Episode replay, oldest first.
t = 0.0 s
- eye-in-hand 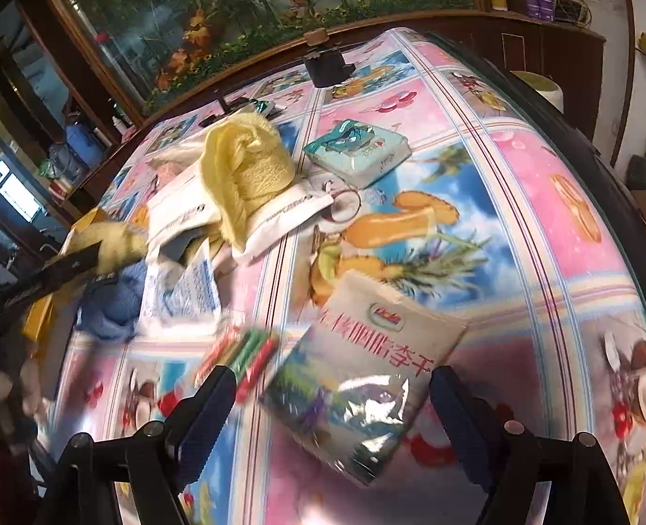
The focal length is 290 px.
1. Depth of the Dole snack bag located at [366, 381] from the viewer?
Depth: 11.6 cm.
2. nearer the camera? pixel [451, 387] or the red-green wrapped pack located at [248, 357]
pixel [451, 387]
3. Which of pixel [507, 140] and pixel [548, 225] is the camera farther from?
It would be pixel [507, 140].
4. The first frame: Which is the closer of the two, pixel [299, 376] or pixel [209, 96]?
Pixel [299, 376] is nearer.
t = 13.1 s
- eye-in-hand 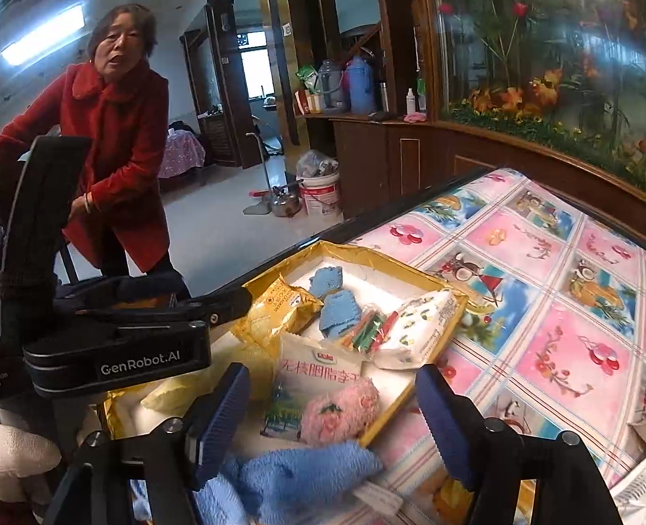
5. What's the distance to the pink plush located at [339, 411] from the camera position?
I'd say 15.7 cm.
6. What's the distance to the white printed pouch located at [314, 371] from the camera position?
Looks like 20.0 cm.
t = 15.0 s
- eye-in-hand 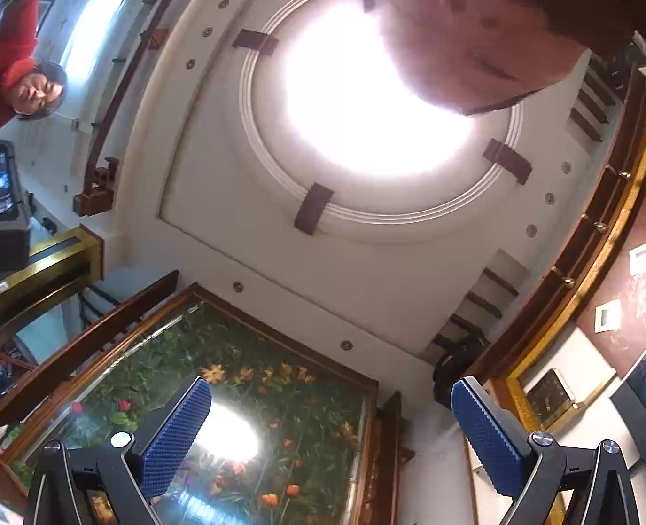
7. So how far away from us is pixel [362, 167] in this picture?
203.0 cm or so.
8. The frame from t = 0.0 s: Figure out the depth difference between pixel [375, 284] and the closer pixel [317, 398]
About 2.9 cm.
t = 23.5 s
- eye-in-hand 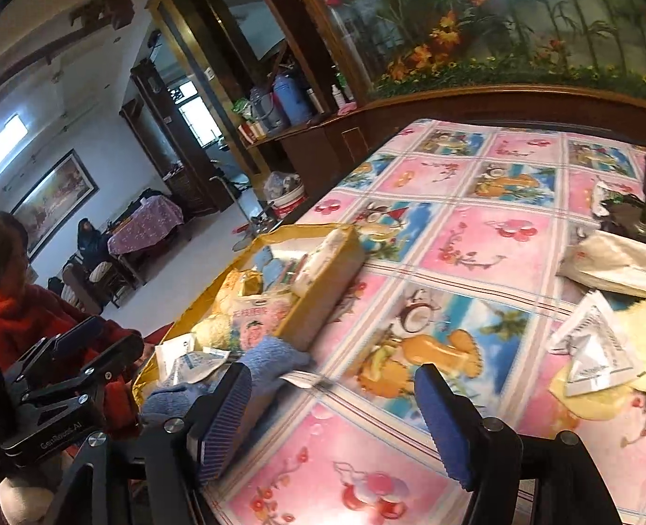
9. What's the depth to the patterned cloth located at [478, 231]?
29.6 cm from the camera.
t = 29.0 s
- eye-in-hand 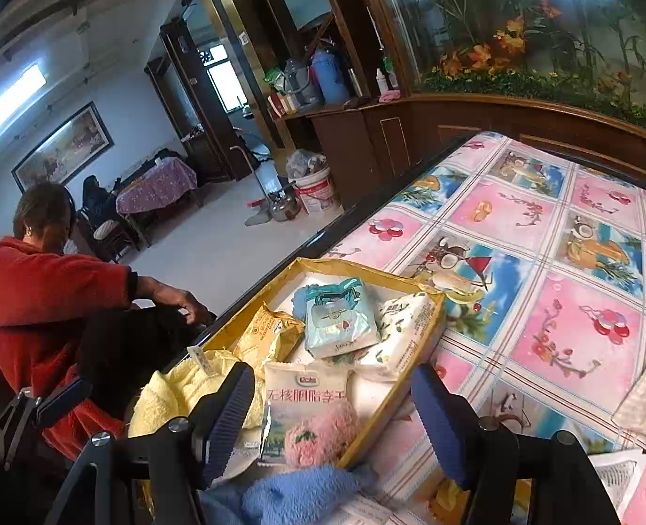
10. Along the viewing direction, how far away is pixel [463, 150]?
Looks like 47.5 cm.
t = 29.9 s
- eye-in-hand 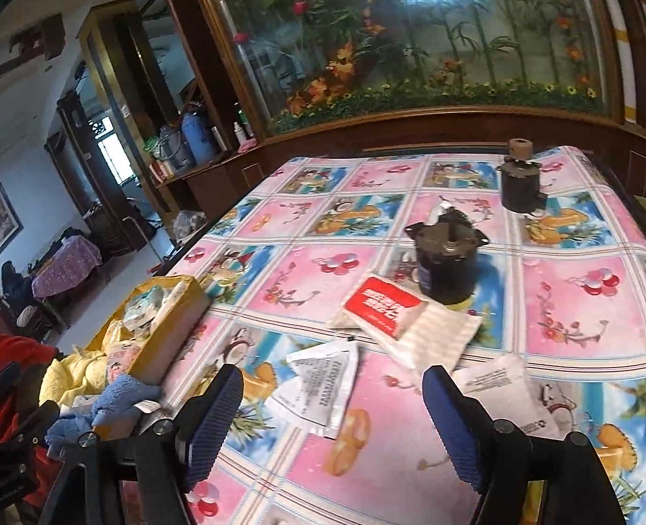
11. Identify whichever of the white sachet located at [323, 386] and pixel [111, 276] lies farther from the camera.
Pixel [111, 276] is further away.
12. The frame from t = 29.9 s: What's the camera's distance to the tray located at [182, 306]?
Looks like 32.4 cm.
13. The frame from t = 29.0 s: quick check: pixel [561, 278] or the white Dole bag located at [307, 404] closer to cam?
The white Dole bag located at [307, 404], it seems.
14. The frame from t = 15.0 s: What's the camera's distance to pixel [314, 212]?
Its depth is about 216.0 cm.
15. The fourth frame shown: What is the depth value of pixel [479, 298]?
That's 23.0 cm.
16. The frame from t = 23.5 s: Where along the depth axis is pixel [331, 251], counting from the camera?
30.0 cm from the camera.
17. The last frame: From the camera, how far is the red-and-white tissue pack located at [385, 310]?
The camera is 22.6 cm from the red-and-white tissue pack located at [385, 310].
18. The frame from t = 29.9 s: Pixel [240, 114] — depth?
Approximately 151.0 cm.
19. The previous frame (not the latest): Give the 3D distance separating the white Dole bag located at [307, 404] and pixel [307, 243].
Close to 26.4 cm.
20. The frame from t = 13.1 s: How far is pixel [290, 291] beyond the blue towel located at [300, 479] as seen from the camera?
Just about 15.0 cm.
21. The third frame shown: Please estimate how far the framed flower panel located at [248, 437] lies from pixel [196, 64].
~282.7 cm
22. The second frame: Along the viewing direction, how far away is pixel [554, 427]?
That's 15.1 cm.
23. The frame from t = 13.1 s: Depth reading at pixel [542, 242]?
It's 35.2 cm away.
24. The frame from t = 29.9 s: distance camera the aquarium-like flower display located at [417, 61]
Close to 100.9 cm.
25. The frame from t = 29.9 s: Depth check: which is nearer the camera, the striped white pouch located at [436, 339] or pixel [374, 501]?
It looks like pixel [374, 501] is nearer.
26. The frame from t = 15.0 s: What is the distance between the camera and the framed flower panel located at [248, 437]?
The framed flower panel located at [248, 437] sits about 149.7 cm away.
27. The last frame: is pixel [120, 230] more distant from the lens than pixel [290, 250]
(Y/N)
Y
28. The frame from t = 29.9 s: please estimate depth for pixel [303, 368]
Roughly 24.0 cm from the viewpoint.
